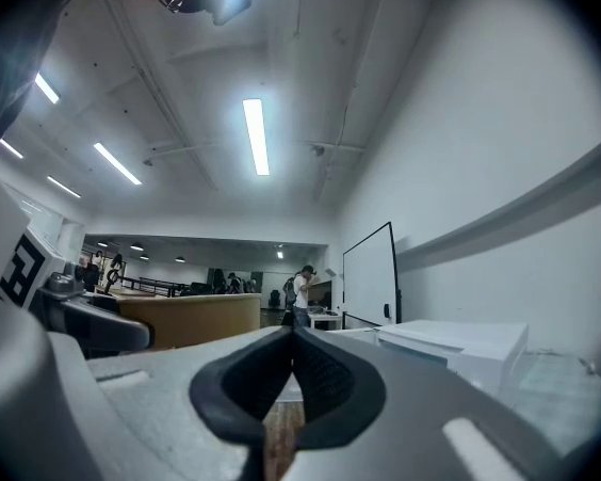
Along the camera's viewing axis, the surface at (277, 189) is 142.2 in out.
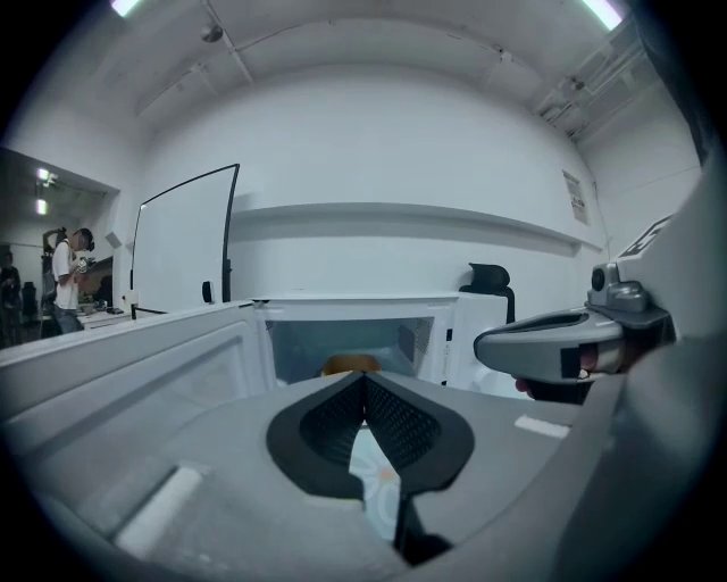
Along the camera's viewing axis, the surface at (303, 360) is 19.1 in out.
